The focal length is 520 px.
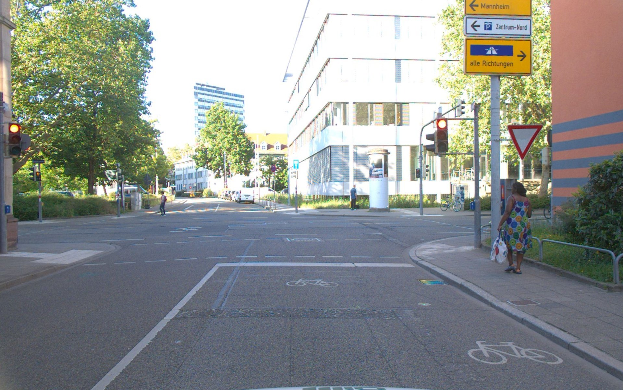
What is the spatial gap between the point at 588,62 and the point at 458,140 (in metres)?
23.9

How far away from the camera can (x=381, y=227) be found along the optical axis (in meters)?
21.3

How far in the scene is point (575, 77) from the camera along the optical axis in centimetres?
1615

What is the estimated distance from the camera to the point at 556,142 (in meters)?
17.2

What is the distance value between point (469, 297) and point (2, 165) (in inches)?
469

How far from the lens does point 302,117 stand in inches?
2822

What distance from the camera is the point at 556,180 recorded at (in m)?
17.2

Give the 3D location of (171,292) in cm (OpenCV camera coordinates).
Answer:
(-231, 152, 834)

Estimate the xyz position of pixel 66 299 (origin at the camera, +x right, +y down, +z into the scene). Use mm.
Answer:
(-3906, 1603, 8177)

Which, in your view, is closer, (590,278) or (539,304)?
(539,304)

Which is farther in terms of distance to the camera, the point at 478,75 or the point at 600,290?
the point at 478,75

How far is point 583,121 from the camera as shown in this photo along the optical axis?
622 inches

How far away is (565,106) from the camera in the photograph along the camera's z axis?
1664cm

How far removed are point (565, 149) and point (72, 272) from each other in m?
14.6

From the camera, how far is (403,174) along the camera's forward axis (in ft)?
157

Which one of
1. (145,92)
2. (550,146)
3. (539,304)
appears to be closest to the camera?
(539,304)

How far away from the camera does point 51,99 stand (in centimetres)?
3591

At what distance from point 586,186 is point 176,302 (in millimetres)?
7342

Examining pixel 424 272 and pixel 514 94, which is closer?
pixel 424 272

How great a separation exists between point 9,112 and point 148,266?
6429 millimetres

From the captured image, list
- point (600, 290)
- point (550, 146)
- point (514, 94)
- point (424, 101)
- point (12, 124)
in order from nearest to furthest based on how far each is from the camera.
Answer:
point (600, 290), point (12, 124), point (550, 146), point (514, 94), point (424, 101)

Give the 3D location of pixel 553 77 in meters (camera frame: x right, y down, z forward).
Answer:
(7.75, -3.57, 17.17)

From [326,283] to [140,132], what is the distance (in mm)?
39090
